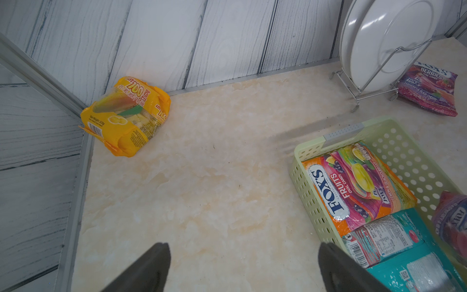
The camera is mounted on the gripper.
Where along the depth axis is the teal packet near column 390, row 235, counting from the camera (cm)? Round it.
Roughly 27 cm

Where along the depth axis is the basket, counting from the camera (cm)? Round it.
Roughly 31 cm

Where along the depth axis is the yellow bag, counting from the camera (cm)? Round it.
Roughly 35 cm

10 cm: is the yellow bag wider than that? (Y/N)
Y

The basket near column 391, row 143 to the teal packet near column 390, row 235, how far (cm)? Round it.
Roughly 16 cm

